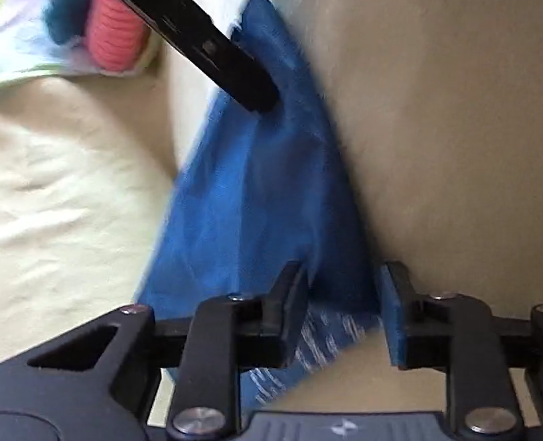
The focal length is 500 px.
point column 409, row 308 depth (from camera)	10.8cm
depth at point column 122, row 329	9.3cm
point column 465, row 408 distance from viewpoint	6.3cm
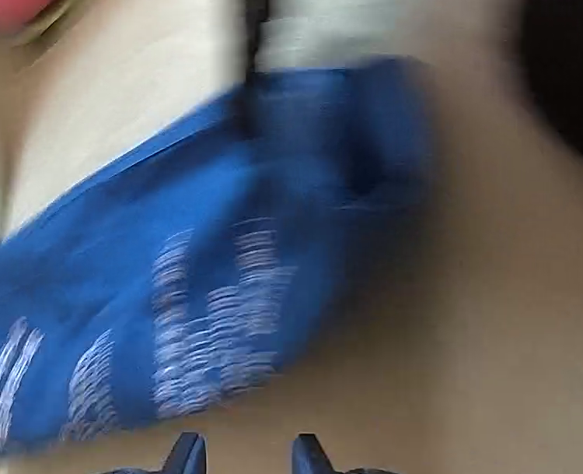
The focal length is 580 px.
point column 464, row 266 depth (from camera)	21.1cm
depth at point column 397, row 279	22.7cm
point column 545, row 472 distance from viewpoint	16.0cm
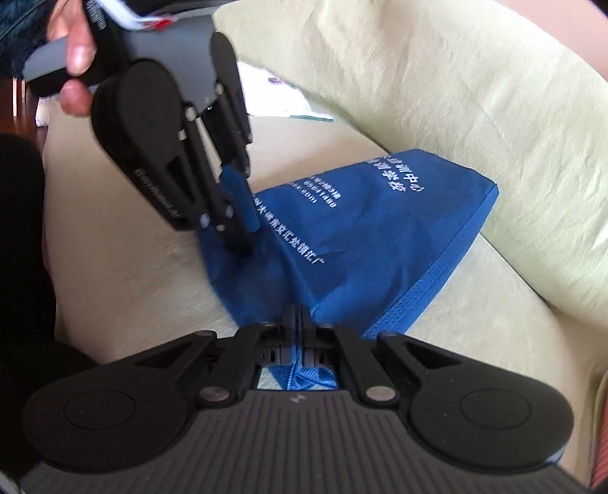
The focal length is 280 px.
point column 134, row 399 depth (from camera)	4.8cm
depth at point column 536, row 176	37.3cm
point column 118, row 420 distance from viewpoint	4.1cm
